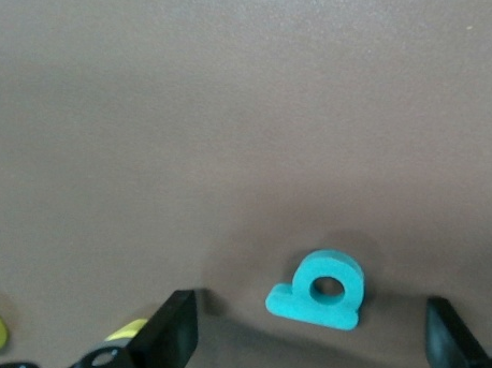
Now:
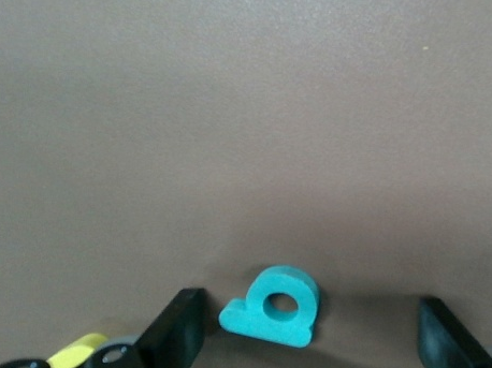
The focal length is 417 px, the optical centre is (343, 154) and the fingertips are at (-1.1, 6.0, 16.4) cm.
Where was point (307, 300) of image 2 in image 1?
[353, 283]
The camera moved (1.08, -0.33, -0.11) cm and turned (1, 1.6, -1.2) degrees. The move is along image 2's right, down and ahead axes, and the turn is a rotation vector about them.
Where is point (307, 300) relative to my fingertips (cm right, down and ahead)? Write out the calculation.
Match in image 1: (353, 283)
Lens distortion: small
Without the rotation = (353, 283) rotated by (-1, -1.6, 1.2) degrees = (339, 291)
Parallax in x = 339 - 307 = 32 px
Pixels from centre = 339 - 343 = -4 px
Depth = (focal length * move right - pixels from centre * move ahead) / parallax = (417 * 1.08 - (-4) * (-0.11)) / 32 = (450.36 - 0.44) / 32 = 449.92 / 32 = 14.1 cm
Right of the camera = (x - centre x) * depth / focal length = (307 - 343) * 14.1 / 417 = -1.2 cm
Down from the camera = (y - centre y) * depth / focal length = (300 - 154) * 14.1 / 417 = 4.9 cm
Offset = (right, down, depth) - fingertips = (-1.2, 4.9, 14.1) - (-1.1, 6.0, 16.4) = (-0.1, -1.1, -2.3) cm
If I closed now, would that point be between the fingertips? maybe
